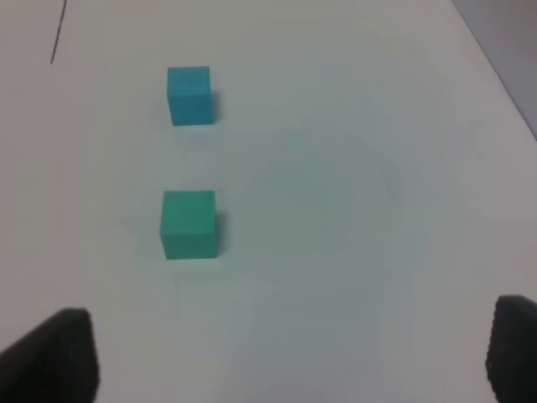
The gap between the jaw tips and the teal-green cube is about 11.0 inches.
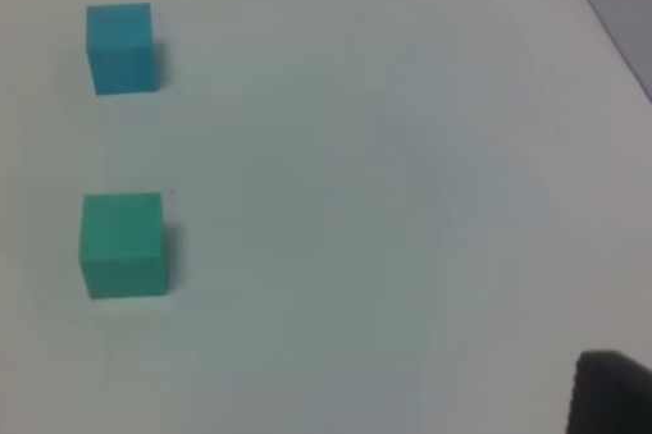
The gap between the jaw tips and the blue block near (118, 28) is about 15.6 inches.
